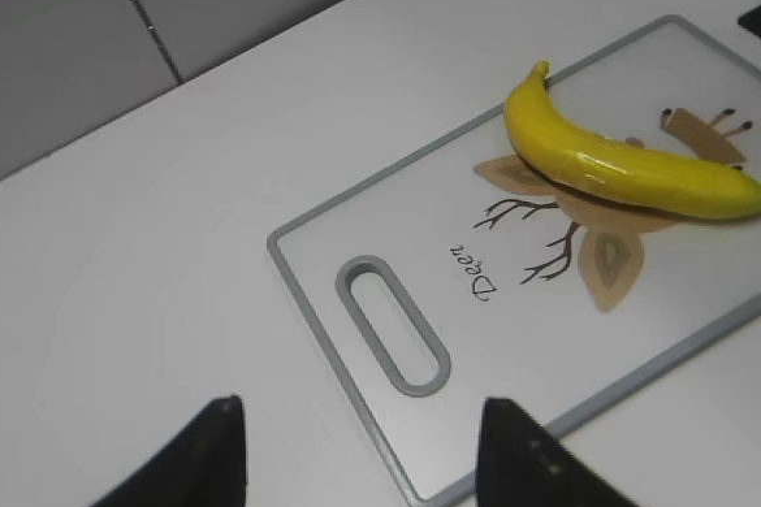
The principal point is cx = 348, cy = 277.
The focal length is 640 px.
[request] Where does the banana lie, in cm, relative to the point between the gripper's closed fingertips? Use camera axes x right, y down, z forward.
[reply] (15.8, -9.9, 27.9)
